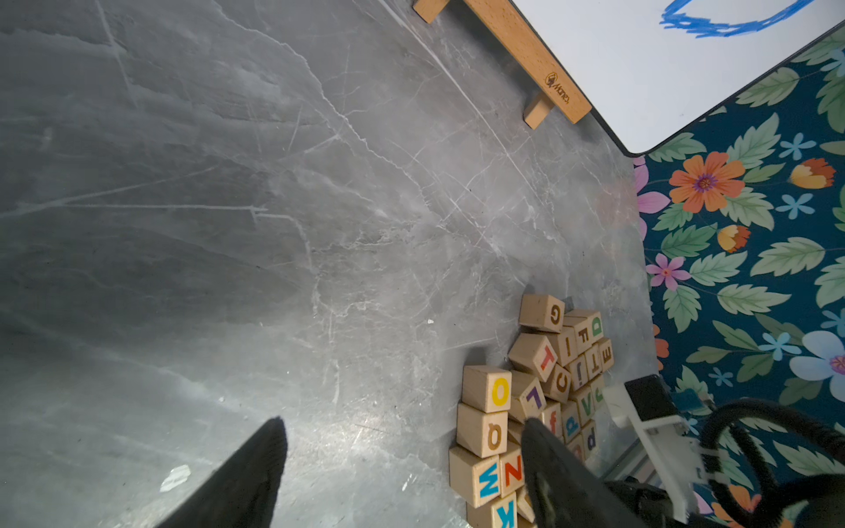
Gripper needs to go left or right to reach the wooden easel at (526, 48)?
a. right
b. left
a. right

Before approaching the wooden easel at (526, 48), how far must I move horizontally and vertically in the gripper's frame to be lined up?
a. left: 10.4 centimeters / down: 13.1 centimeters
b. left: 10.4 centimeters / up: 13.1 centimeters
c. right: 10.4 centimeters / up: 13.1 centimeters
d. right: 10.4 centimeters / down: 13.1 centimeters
c. right: 10.4 centimeters / up: 13.1 centimeters

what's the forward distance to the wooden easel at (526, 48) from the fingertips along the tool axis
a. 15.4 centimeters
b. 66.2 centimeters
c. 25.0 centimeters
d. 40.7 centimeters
c. 25.0 centimeters

